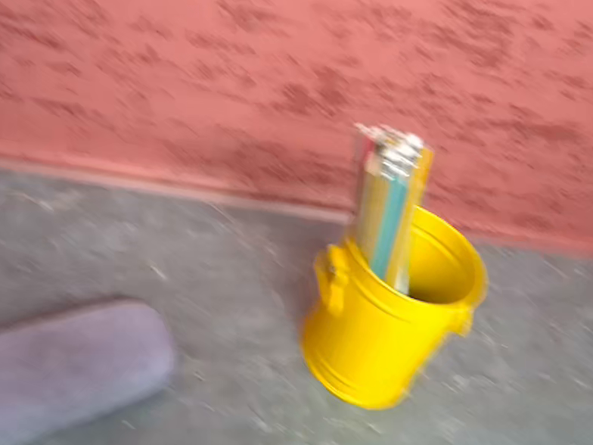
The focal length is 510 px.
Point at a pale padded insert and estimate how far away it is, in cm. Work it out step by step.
Pixel: (10, 386)
Edges: (15, 326), (48, 432)
Span in pixels = sqrt((48 - 15)**2 + (432 - 326)**2) = 111 px
Physical span ~ 6.3 cm
Distance = focal length * physical span / span in pixels = 510 * 6.3 / 111 = 28.9 cm
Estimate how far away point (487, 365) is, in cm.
44.2
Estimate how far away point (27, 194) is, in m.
0.452
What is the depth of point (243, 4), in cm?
41.1
